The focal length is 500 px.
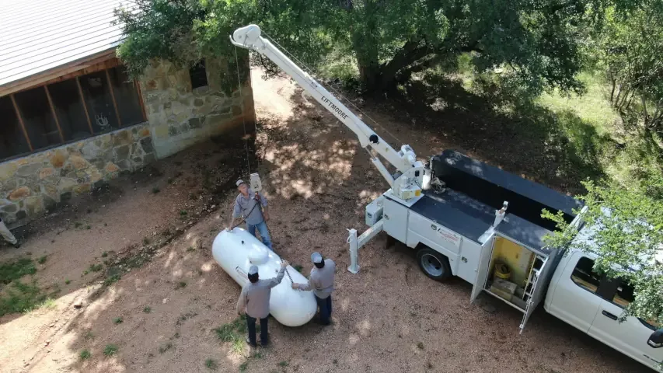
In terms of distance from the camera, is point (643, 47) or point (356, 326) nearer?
point (356, 326)

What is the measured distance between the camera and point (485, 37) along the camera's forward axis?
1044cm

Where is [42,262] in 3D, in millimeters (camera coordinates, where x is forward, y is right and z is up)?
(10070, -5832, -1529)

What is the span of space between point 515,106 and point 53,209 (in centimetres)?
1354

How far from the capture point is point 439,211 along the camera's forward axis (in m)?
8.88

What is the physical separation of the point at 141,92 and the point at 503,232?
898 centimetres

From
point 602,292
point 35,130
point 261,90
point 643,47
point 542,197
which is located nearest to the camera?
point 602,292

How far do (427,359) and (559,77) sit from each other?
7.86 metres

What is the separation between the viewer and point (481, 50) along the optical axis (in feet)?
38.3

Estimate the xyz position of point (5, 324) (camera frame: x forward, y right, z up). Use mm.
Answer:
(8633, -5645, -2386)

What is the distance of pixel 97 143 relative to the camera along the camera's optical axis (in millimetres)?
11773

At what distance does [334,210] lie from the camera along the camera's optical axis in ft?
37.1

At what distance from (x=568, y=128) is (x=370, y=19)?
773cm

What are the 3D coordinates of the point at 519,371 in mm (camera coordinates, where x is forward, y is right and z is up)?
(7762, 2924, -2870)

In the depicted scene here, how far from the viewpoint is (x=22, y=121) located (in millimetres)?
10711

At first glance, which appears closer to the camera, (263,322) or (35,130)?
(263,322)

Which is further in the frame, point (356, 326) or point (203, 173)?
point (203, 173)

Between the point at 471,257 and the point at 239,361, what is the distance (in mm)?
4138

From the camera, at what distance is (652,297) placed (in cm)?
579

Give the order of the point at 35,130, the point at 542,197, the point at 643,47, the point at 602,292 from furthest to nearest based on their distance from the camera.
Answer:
the point at 643,47 > the point at 35,130 > the point at 542,197 > the point at 602,292

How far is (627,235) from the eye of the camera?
20.7 feet

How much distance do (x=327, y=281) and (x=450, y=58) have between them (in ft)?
26.9

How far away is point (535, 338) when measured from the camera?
8289 mm
